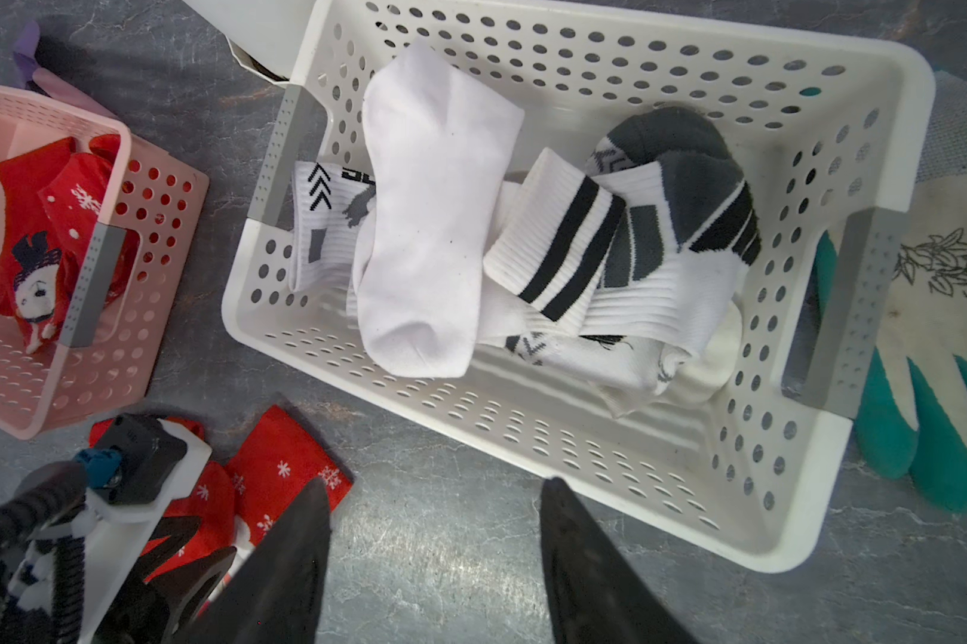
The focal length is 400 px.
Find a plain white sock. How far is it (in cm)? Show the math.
Location: (442, 128)
Opposite edges: (387, 370), (452, 67)
Size in the image = sqrt((452 - 387)**2 + (370 - 67)**2) = 310 px
Actual size ~ 16.1 cm
Depth = focal length * actual size / size in the image = 400 * 16.1 / 310 = 20.8 cm
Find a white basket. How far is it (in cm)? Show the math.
Location: (816, 105)
Opposite edges: (272, 138), (877, 322)
Size in the image = sqrt((877 - 272)**2 + (322 - 138)**2) = 632 px
Actual size ~ 29.4 cm
Depth = focal length * actual size / size in the image = 400 * 29.4 / 632 = 18.6 cm
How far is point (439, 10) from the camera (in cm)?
22.7
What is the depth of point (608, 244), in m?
0.207
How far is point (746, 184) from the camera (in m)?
0.199
